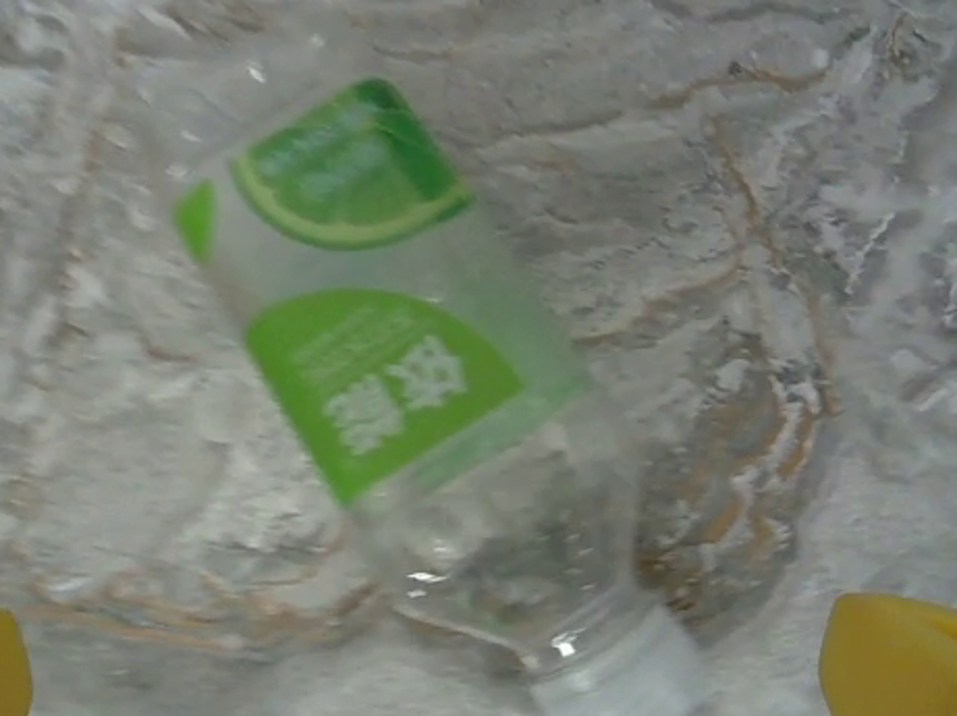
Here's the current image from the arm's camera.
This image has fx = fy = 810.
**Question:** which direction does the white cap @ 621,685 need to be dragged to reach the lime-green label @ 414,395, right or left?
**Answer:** left

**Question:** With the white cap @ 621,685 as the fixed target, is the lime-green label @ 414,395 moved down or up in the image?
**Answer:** down

